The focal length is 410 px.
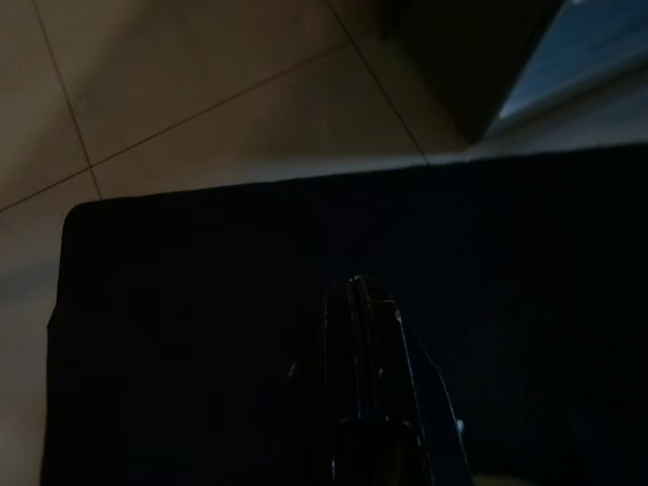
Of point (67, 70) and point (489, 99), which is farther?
point (67, 70)

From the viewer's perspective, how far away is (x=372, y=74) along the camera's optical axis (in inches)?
31.05

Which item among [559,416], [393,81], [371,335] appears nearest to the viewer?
[371,335]

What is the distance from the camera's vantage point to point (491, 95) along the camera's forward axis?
0.58 m

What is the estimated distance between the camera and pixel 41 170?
2.628 feet

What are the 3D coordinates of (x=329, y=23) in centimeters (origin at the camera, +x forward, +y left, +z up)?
(82.4, -1.3, 44.8)

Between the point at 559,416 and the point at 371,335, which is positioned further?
the point at 559,416

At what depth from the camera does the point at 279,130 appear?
78.2cm

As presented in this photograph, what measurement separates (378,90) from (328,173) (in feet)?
0.64

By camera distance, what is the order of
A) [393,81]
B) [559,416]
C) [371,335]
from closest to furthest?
[371,335], [559,416], [393,81]

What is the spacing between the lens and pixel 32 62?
86.6 cm

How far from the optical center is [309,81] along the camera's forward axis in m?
0.80

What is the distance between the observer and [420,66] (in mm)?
758

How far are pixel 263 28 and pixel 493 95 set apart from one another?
506mm

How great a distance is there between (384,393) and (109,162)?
86.1cm

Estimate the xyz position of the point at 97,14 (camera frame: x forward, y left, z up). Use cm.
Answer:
(87.8, 49.2, 49.8)

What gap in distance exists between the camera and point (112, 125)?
0.81m

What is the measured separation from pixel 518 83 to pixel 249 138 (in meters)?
0.47

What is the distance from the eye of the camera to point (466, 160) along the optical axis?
0.71 meters

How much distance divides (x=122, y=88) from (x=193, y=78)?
152 millimetres

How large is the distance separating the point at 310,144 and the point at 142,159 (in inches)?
12.99

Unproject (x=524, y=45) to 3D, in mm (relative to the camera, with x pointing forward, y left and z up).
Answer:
(468, -235, 231)
